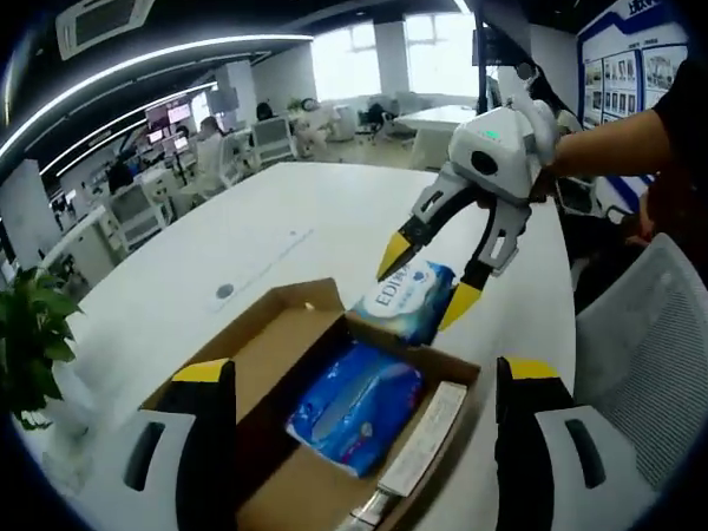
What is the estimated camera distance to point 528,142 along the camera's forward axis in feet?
0.400

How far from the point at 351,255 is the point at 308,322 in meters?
0.211

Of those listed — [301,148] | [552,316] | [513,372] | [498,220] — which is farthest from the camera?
[301,148]

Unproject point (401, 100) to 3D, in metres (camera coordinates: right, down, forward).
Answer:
(0.858, -2.980, 3.776)

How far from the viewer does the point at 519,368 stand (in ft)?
0.270

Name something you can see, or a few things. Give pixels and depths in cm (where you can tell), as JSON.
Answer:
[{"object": "open shoe box", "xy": [280, 360]}, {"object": "long pale flat packet", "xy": [421, 439], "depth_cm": 17.0}, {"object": "white table", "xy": [266, 246], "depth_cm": 54.6}, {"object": "blue soft pack", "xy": [355, 404], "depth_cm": 20.6}, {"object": "grey mesh chair", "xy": [644, 346]}]

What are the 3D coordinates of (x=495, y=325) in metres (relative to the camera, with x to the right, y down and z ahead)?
(0.203, 0.089, 0.314)

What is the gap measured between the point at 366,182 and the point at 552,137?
67.7 cm

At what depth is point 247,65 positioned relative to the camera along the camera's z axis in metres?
4.485

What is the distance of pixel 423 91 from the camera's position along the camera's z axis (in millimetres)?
3761

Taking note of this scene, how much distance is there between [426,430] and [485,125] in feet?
0.800

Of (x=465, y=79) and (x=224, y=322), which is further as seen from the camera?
(x=465, y=79)

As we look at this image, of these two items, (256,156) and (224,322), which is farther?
(256,156)

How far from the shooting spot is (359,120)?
420.0 cm

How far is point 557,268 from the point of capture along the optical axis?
368mm

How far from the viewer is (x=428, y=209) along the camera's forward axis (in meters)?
0.215

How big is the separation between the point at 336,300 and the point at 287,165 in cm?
95.9

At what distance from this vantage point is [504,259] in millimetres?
173
